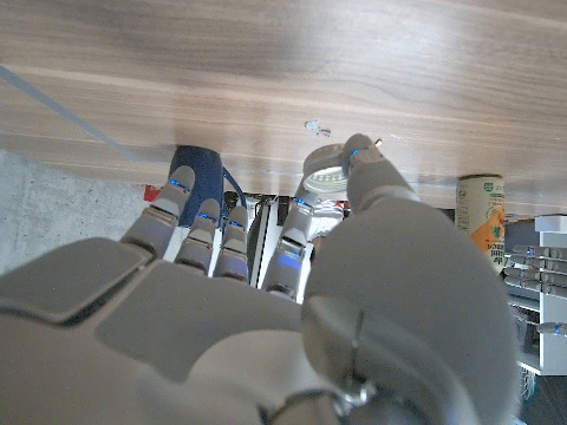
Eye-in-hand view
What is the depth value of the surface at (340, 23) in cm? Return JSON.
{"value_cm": 14.7}
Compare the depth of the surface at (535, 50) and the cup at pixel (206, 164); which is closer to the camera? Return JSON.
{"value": "surface at (535, 50)"}
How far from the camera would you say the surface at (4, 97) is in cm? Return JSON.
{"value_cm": 26.2}
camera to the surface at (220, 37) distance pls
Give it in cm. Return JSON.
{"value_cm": 16.3}
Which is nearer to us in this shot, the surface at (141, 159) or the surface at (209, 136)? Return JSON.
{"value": "surface at (209, 136)"}
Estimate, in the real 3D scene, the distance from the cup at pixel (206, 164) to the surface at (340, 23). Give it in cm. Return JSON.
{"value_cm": 26.3}
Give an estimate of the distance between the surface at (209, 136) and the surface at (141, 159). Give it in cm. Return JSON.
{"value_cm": 20.7}
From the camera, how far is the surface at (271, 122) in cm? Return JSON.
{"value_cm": 27.5}
